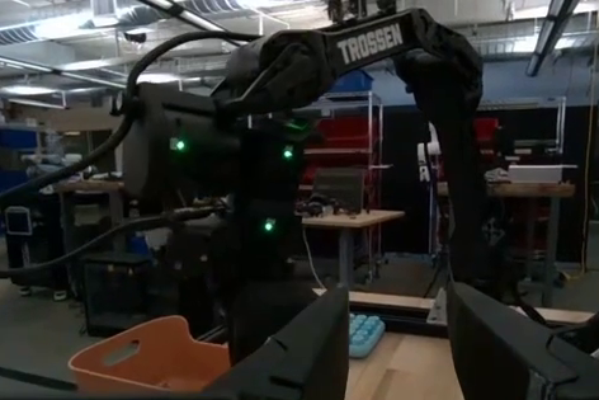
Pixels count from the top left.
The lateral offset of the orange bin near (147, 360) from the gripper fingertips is 24.7 cm left.
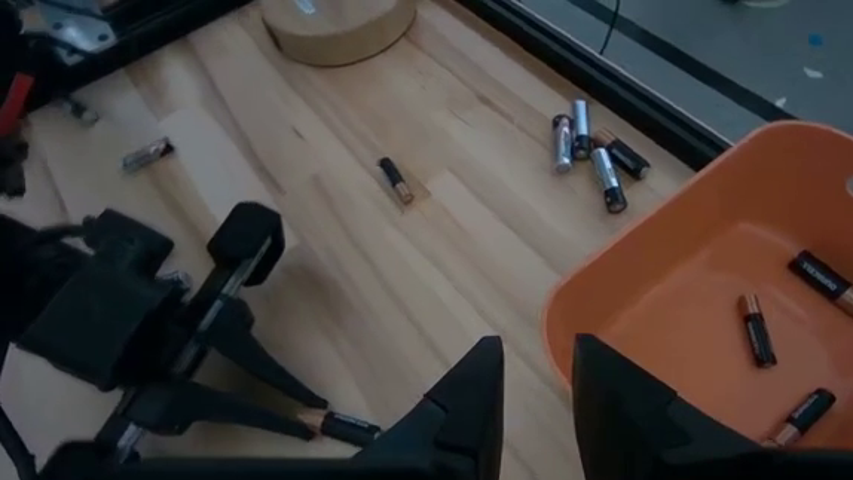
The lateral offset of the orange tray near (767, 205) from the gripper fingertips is 16.9 cm right.
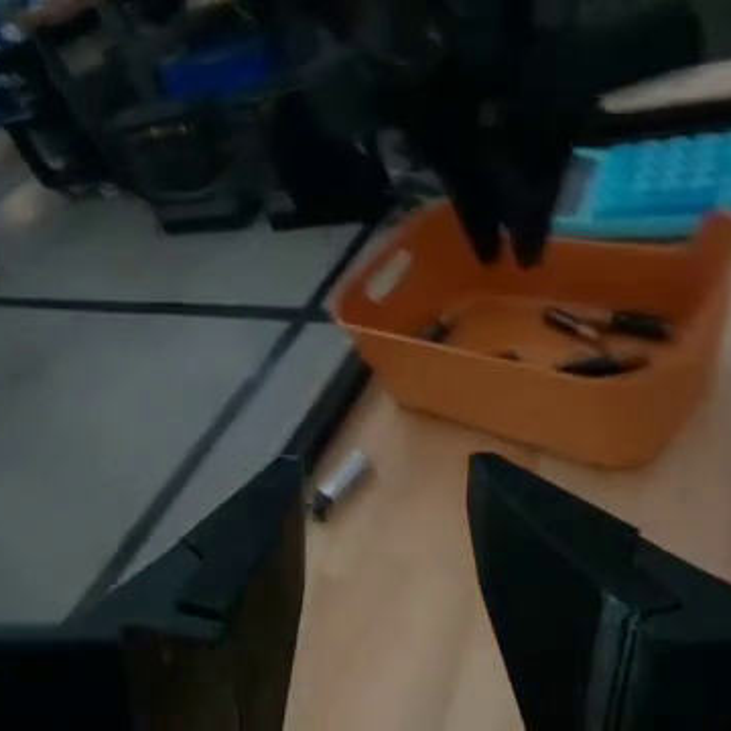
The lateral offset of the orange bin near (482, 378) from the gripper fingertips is 7.4 cm right.
